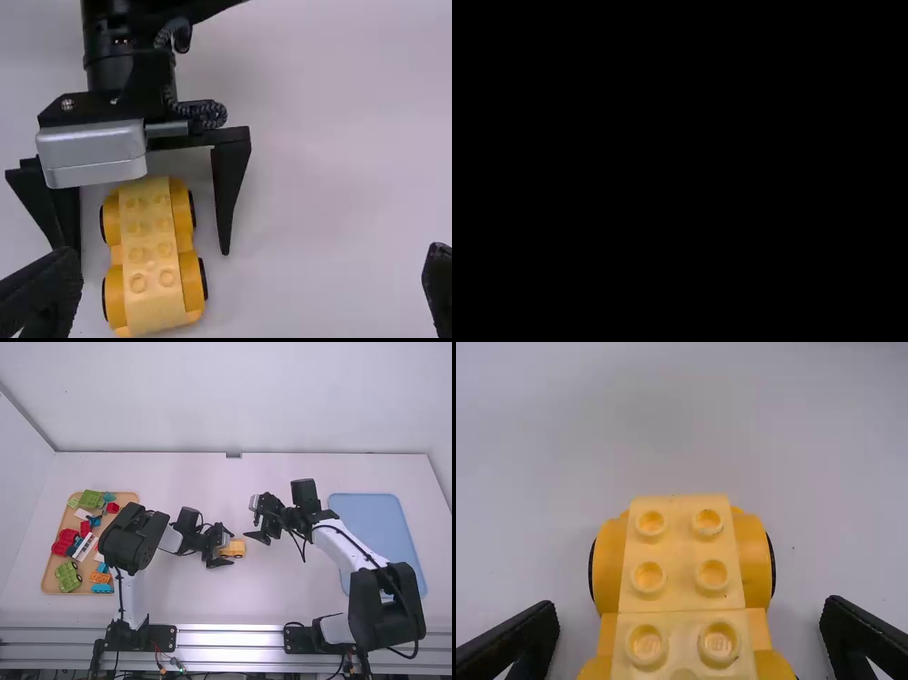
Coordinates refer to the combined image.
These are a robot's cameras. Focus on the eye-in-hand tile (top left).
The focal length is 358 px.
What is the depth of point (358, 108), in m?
0.332
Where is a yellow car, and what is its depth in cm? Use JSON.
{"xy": [148, 253], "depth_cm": 20.6}
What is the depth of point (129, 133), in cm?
15.6
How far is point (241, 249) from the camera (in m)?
0.253
